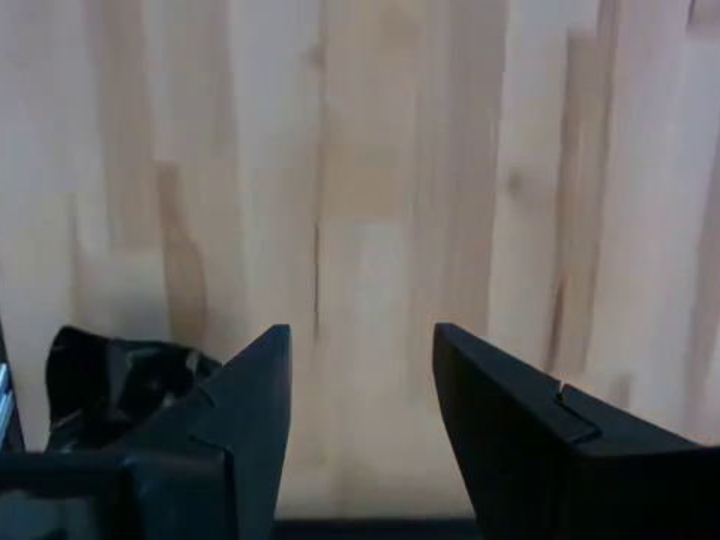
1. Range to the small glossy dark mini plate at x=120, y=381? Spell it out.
two hundred sixty-one millimetres
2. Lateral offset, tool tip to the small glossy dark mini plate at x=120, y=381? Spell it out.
left one hundred twenty-two millimetres
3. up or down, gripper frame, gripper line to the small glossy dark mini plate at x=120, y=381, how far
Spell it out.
down ninety-four millimetres
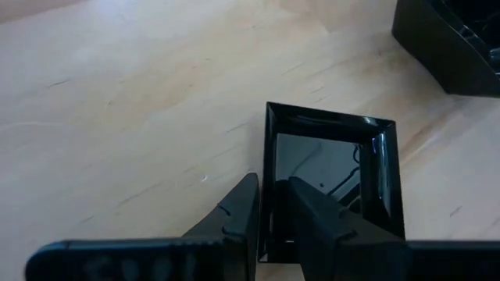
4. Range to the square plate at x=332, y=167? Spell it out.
one hundred fourteen millimetres
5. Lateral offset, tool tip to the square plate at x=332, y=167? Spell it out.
right twenty-six millimetres
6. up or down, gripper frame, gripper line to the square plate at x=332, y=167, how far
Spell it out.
up six millimetres
